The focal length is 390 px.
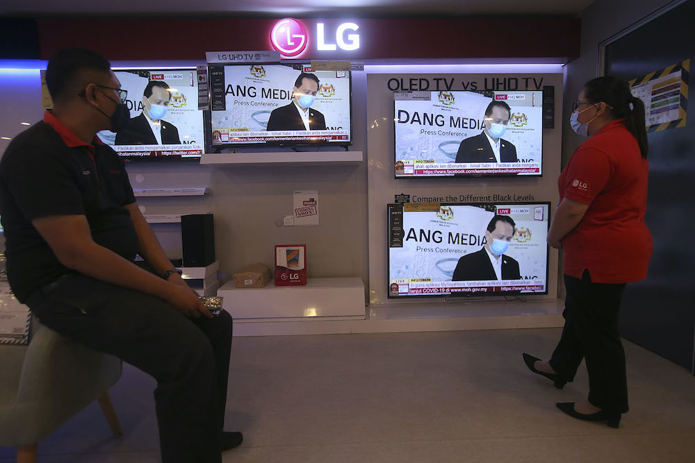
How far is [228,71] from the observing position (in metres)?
3.18

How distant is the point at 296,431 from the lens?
184 centimetres

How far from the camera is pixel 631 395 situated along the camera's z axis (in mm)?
2117

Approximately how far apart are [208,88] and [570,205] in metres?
2.77

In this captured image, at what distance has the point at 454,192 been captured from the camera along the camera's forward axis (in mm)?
3434

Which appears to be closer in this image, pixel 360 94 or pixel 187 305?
pixel 187 305

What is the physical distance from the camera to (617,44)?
2.99 metres

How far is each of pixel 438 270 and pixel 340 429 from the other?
5.95 feet

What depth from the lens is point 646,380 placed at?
7.50 ft

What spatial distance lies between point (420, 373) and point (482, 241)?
1420 millimetres

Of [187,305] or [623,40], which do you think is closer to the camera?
[187,305]

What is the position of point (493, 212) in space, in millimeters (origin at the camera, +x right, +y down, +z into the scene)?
(1239, -166, 3320)

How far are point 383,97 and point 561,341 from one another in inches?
90.0

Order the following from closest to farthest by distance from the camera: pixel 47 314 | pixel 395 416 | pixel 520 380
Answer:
pixel 47 314, pixel 395 416, pixel 520 380

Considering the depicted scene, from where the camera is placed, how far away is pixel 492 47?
3.35 meters

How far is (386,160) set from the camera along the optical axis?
3.38m

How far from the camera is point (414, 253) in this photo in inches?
131

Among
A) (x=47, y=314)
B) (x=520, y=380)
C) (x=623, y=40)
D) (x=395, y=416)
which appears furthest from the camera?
(x=623, y=40)

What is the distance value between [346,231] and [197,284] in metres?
1.35

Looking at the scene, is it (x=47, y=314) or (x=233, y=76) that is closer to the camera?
(x=47, y=314)

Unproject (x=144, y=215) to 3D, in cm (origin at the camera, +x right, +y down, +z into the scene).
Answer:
(-176, -14, 340)

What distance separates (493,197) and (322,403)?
2.32 meters

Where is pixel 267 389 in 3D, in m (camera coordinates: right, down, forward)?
(-0.46, 0.91, 2.26)
